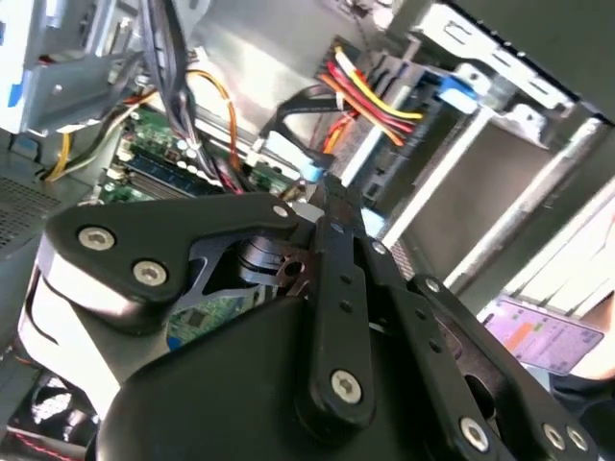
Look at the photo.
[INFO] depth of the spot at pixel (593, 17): 14.7 cm.
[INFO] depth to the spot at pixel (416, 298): 9.9 cm.
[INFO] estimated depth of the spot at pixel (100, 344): 6.5 cm.
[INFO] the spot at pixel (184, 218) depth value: 9.0 cm.
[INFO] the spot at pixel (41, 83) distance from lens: 17.3 cm.
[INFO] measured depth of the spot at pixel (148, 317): 6.8 cm.
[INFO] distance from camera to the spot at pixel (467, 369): 10.1 cm.
